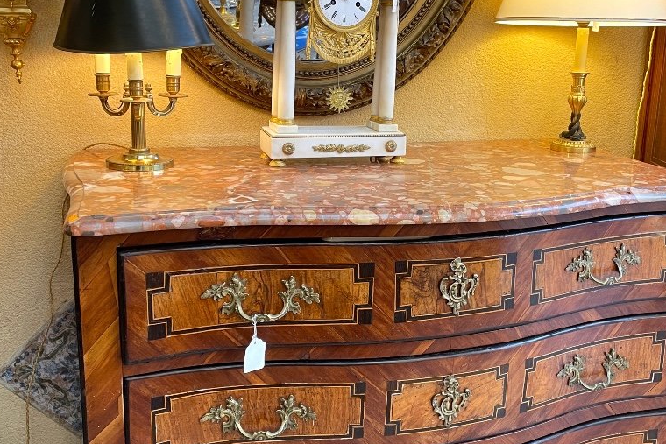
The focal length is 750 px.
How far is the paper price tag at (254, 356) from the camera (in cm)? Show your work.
Opposite edges: (254, 334), (251, 372)
Actual size ≈ 7.0 cm
Size in pixels = √((254 − 251)² + (372 − 334)²) = 38 px
Distance = focal length × actual size / size in pixels = 750 × 7.0 / 38 = 138.2 cm
